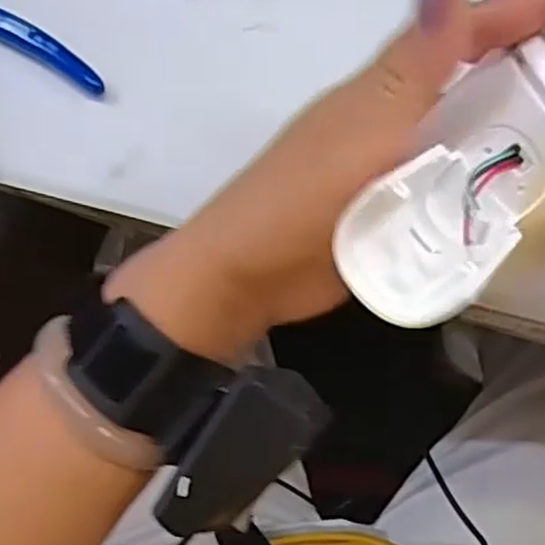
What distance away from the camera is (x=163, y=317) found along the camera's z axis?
0.245 meters

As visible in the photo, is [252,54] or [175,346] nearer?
[175,346]

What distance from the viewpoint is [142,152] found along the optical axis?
0.363 m

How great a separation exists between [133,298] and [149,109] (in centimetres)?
14.9

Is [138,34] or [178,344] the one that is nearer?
[178,344]

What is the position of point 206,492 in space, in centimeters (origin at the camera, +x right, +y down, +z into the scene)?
(-2.4, 7.8, 25.2)

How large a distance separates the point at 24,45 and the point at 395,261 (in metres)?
0.256

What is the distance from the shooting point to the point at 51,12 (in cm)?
37.5

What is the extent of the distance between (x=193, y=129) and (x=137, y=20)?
65 mm

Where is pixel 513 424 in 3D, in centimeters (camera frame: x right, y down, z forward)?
(17.2, 10.9, 52.5)

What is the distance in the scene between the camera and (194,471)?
250mm

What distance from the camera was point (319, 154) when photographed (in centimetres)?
21.4

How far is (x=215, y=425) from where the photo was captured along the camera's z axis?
24.7 cm

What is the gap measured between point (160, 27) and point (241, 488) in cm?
24.2

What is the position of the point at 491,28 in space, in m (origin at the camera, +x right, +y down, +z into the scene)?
(0.057, -0.063, 0.202)

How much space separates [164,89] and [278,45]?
62 millimetres

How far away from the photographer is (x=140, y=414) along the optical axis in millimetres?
251

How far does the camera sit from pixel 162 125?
1.204ft

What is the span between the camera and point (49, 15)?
37.4 centimetres

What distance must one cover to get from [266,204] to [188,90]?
0.542ft
